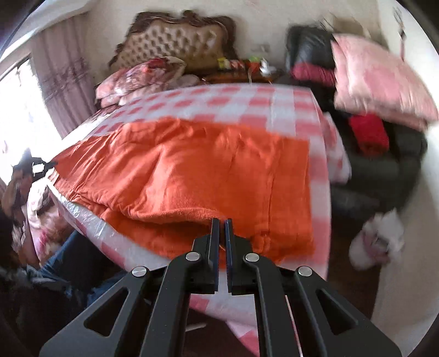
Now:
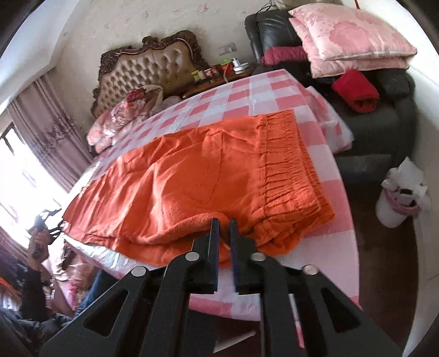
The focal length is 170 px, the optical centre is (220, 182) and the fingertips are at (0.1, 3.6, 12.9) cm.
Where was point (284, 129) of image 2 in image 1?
[296, 157]
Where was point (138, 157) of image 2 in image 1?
[147, 131]
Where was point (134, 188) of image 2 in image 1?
[136, 162]
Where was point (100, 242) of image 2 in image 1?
[88, 206]
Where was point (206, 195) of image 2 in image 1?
[210, 193]
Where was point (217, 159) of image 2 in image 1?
[228, 163]
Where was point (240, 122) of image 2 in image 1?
[257, 134]
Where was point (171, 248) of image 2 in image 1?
[164, 234]
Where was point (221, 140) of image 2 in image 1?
[236, 145]
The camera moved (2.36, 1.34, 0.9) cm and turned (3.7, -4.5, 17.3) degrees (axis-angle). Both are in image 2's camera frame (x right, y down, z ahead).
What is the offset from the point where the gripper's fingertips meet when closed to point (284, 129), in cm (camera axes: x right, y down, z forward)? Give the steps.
In image 1: (296, 157)
Lens distortion: small
Without the rotation = (296, 157) rotated by (-3.7, 4.5, -17.3) degrees = (302, 143)
Disparity in x = 302 - 284 = 18 px
Pixels from centre = 302 - 220 = 82 px
Depth = (focal length · move right - pixels from centre · move ahead) / disparity = (170 · 2.36 - 82 · 0.9) / 18 = (401.2 - 73.8) / 18 = 327.4 / 18 = 18.2 cm
Right of the camera ≈ 7.5 cm
Down from the camera ≈ -6.3 cm
Offset = (right, down, depth) - fingertips = (7.5, -6.3, 18.2) - (0.1, 3.6, 12.9) = (7.4, -9.9, 5.3) cm
Is that point where the fingertips would close? no
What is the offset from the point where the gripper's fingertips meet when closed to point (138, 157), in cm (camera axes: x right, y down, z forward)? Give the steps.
In image 1: (147, 131)
Lens distortion: large, but it mostly cancels out here
Without the rotation = (147, 131) rotated by (-3.7, 4.5, -17.3) degrees = (153, 165)
Disparity in x = 153 - 138 = 15 px
Pixels from centre = 153 - 220 = -67 px
Depth = (focal length · move right - pixels from centre · move ahead) / disparity = (170 · 2.36 - (-67) · 0.9) / 15 = (401.2 - (-60.3)) / 15 = 461.5 / 15 = 30.8 cm
Right of the camera ≈ -16.5 cm
Down from the camera ≈ -5.1 cm
Offset = (right, down, depth) - fingertips = (-16.5, -5.1, 30.8) - (0.1, 3.6, 12.9) = (-16.6, -8.7, 17.9) cm
Is that point where the fingertips would close? no
